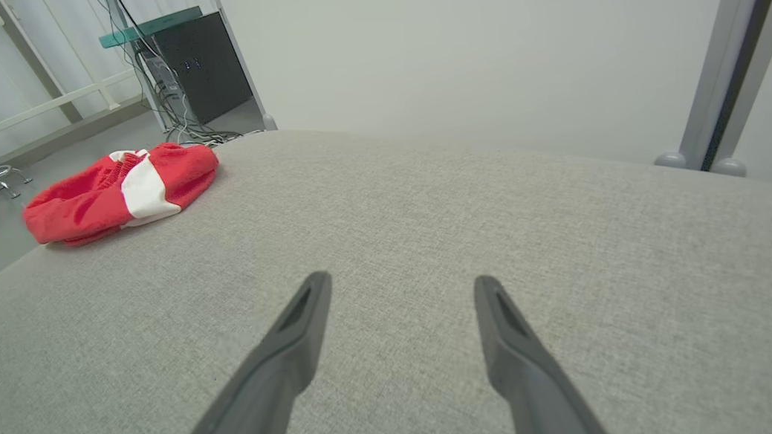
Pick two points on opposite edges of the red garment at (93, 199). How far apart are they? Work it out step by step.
Real size ≈ 21.0 cm
Endpoints: (26, 222), (216, 159)
Apparent size = √((216 - 26)² + (222 - 159)²) = 200 px
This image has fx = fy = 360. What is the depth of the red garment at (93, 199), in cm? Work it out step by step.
Depth = focal length × real size / apparent size = 360 × 21.0 / 200 = 37.8 cm
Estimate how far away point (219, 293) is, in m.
0.247
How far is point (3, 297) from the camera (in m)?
0.322
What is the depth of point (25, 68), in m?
2.091
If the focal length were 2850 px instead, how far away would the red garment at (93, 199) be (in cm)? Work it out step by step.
Depth = focal length × real size / apparent size = 2850 × 21.0 / 200 = 299.2 cm
